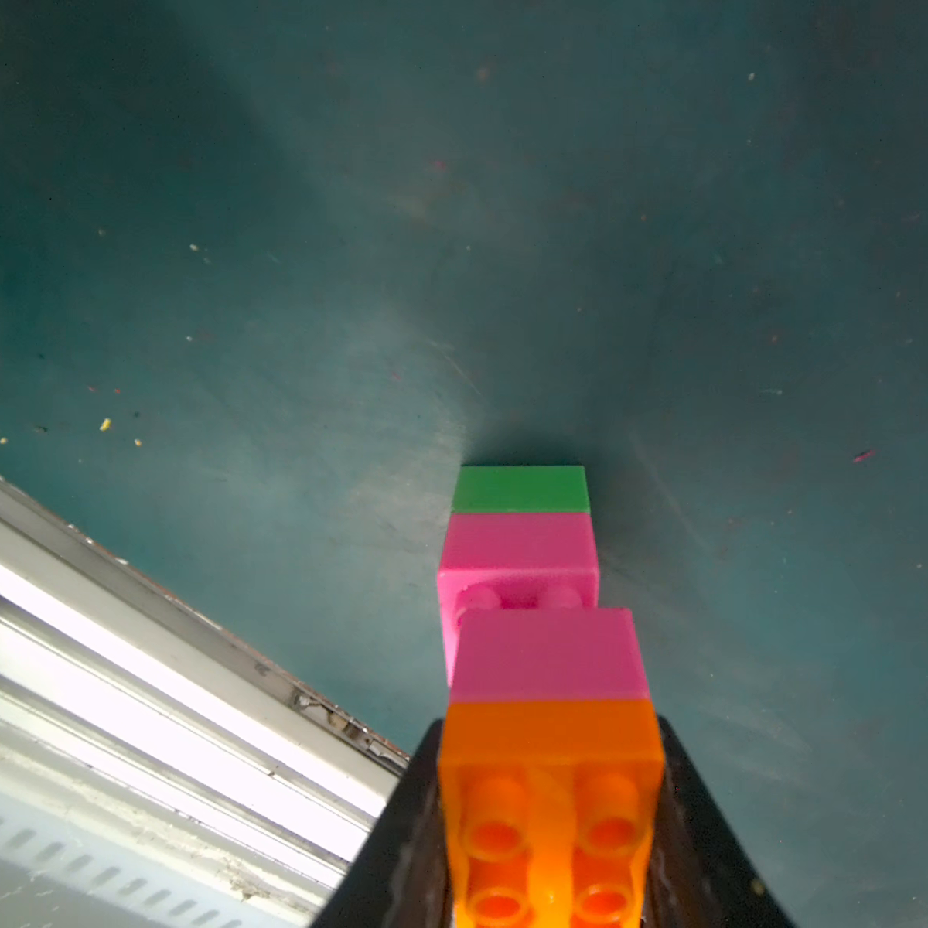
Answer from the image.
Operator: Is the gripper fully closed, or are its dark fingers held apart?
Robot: The dark fingers are held apart, with an orange brick between them.
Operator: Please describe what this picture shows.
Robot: The picture shows a stack of green, pink and orange toy bricks viewed from above over a dark teal surface, with dark gripper fingers on either side of the orange brick and pale, track-like strips at the lower left.
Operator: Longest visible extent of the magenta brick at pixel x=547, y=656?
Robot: That's around 29 mm.
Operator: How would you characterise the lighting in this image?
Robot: Uneven, with bright glare at the lower left.
